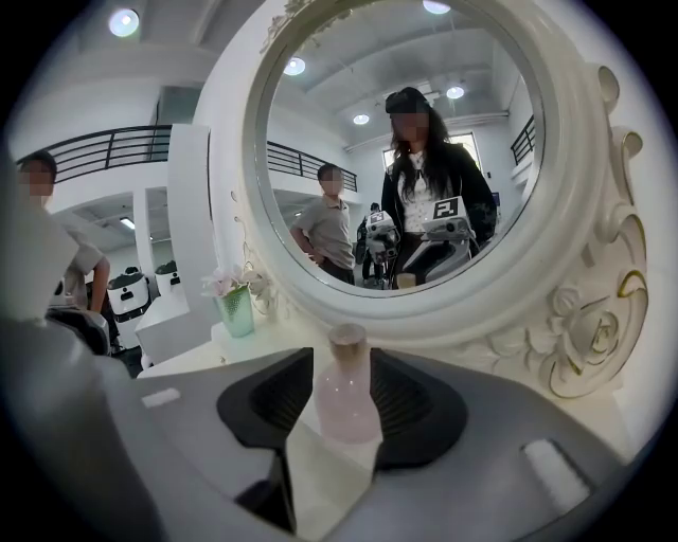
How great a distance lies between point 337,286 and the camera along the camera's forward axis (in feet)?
0.752

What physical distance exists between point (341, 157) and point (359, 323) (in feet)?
17.446

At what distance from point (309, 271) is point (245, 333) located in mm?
203

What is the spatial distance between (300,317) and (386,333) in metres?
0.164

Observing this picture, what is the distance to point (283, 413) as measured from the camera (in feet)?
0.205

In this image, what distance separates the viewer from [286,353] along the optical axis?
9.2 centimetres

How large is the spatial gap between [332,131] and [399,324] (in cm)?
541.0

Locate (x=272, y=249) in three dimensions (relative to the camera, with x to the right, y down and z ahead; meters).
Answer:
(-0.116, -0.035, 0.268)

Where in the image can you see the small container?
[346,397]

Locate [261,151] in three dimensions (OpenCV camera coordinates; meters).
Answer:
(-0.171, -0.257, 0.283)

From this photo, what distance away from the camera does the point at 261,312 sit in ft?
1.159

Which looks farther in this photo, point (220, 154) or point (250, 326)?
point (220, 154)

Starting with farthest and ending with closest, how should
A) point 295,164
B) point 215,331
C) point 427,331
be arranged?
1. point 295,164
2. point 215,331
3. point 427,331

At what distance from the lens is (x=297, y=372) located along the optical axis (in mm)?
81

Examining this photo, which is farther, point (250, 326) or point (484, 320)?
point (250, 326)

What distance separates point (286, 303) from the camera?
289 mm

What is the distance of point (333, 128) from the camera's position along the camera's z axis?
3751mm

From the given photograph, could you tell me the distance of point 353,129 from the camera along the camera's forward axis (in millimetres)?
3985
